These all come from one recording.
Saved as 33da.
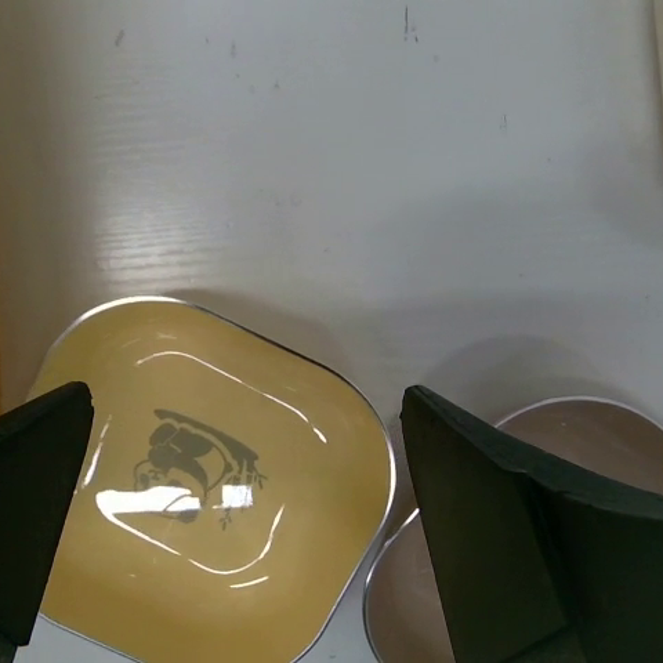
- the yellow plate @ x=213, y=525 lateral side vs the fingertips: left
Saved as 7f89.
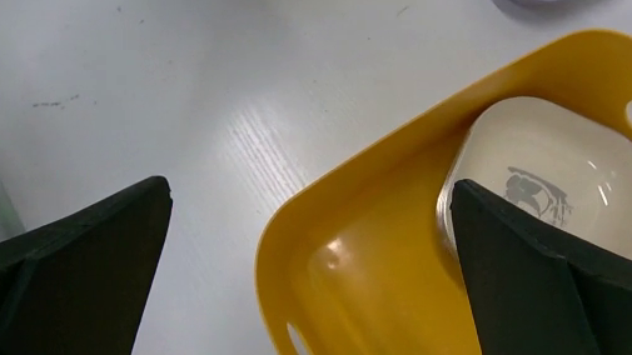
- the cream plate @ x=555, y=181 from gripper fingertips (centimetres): 28.6
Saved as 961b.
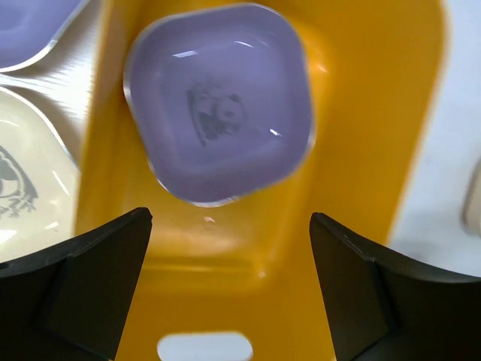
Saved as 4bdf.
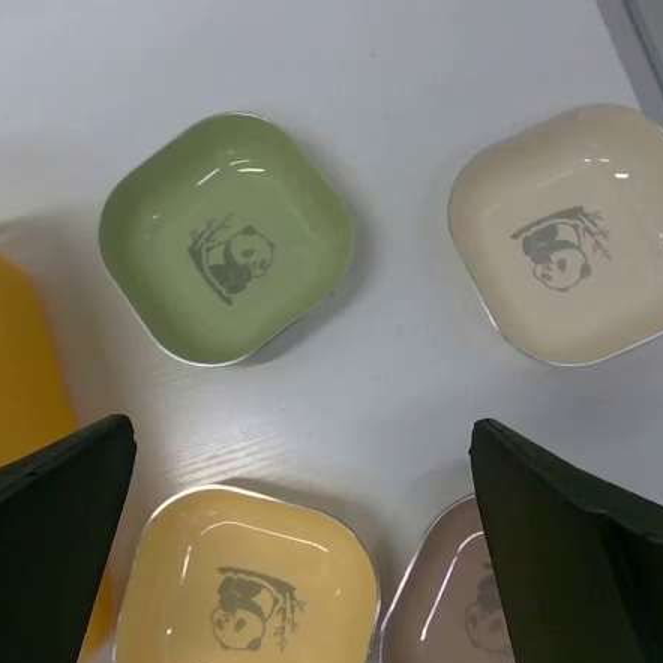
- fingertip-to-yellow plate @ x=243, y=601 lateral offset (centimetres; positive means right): -4.3
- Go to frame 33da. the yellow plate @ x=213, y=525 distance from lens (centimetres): 24.2
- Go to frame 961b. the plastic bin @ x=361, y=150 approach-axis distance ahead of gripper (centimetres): 9.7
